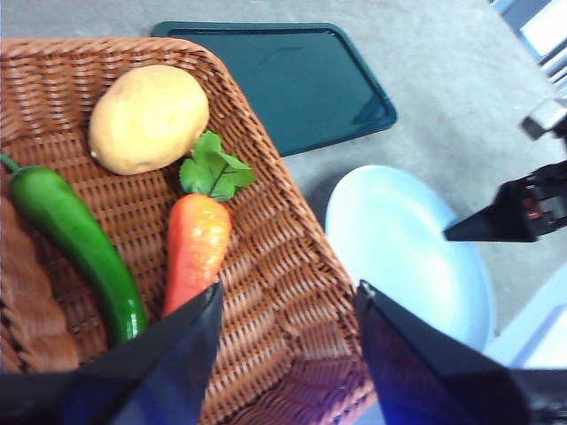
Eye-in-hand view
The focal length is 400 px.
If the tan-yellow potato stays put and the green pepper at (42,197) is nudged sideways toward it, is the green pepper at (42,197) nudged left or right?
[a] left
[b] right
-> b
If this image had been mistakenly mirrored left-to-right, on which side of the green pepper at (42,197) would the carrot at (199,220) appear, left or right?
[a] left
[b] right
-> a
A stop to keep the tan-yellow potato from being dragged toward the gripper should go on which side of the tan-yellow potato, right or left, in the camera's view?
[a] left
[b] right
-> b
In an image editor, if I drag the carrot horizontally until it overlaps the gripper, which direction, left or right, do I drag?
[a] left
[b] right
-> b
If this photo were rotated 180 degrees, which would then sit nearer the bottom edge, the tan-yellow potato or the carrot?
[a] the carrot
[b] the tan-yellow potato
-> b
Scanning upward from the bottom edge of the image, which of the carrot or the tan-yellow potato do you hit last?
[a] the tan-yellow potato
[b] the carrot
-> a
